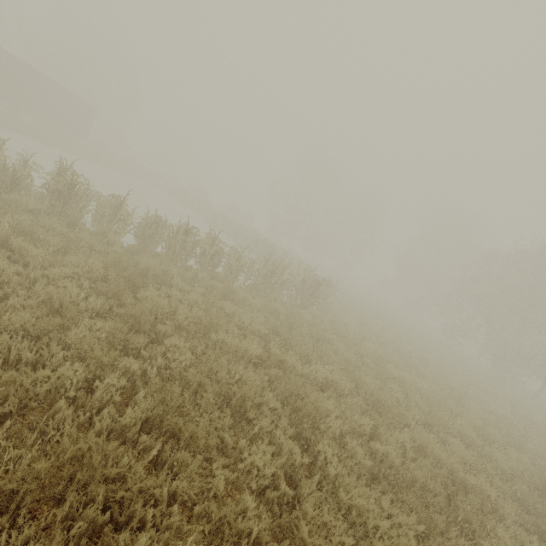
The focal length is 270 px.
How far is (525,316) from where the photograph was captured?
69.1 feet

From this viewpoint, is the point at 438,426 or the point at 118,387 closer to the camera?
the point at 118,387

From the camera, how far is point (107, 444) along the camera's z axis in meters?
3.03

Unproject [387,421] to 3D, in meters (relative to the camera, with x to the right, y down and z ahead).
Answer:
(2.61, 3.37, 6.21)

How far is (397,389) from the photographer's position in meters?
8.38

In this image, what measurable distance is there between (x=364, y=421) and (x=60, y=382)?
511cm

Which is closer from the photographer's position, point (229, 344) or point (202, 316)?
point (229, 344)

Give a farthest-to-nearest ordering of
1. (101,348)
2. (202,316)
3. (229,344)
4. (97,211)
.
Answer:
1. (97,211)
2. (202,316)
3. (229,344)
4. (101,348)

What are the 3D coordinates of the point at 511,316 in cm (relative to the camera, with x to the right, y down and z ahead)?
(1932, 349, 2212)

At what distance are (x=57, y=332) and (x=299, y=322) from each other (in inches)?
302

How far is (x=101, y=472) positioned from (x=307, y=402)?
3.29 meters

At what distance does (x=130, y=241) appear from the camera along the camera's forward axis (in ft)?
37.6

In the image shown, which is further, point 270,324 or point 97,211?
point 97,211

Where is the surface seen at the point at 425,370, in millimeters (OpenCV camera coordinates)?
(7012, 4498, 12570)

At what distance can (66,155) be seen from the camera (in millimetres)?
27250

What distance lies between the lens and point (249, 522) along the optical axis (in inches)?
113

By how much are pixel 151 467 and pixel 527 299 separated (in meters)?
27.3

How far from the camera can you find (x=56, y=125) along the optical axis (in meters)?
27.9

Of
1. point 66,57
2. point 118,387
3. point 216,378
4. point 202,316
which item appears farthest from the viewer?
point 66,57
